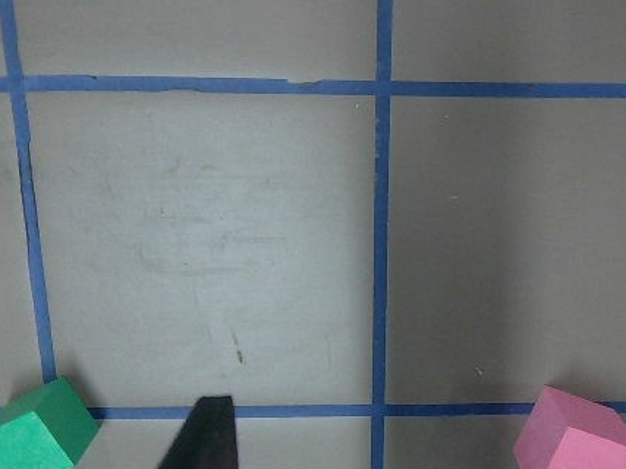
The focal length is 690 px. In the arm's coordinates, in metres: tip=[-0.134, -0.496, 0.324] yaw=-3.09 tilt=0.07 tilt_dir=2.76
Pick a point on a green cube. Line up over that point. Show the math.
Green cube: at (35, 440)
Going straight down, the gripper lands at: (386, 187)
Offset right in the image ≈ -0.240 m
Offset up in the image ≈ -0.156 m
Image right, in the arm's axes = (cos(yaw), sin(yaw)) = (cos(-3.09), sin(-3.09)) = (-0.999, -0.052)
Image up, in the arm's axes = (-sin(yaw), cos(yaw)) = (0.052, -0.999)
Move = offset right × image right + offset up × image up = -0.240 × (-0.999, -0.052) + (-0.156) × (0.052, -0.999) = (0.232, 0.168) m
Goal = tip + move = (-0.134, -0.496) + (0.232, 0.168) = (0.098, -0.328) m
Length of the move = √(0.232² + 0.168²) = 0.286 m
Lined up before the move (within 0.02 m)? 0.286 ≥ 0.02, so no
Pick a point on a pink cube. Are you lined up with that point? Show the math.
Pink cube: at (579, 456)
Going straight down, the gripper lands at: (386, 187)
Offset right in the image ≈ 0.125 m
Offset up in the image ≈ -0.179 m
Image right, in the arm's axes = (cos(yaw), sin(yaw)) = (cos(-3.09), sin(-3.09)) = (-0.999, -0.052)
Image up, in the arm's axes = (-sin(yaw), cos(yaw)) = (0.052, -0.999)
Move = offset right × image right + offset up × image up = 0.125 × (-0.999, -0.052) + (-0.179) × (0.052, -0.999) = (-0.134, 0.172) m
Goal = tip + move = (-0.134, -0.496) + (-0.134, 0.172) = (-0.268, -0.324) m
Length of the move = √((-0.134)² + 0.172²) = 0.218 m
Lined up (within 0.02 m)? 0.218 ≥ 0.02, so no
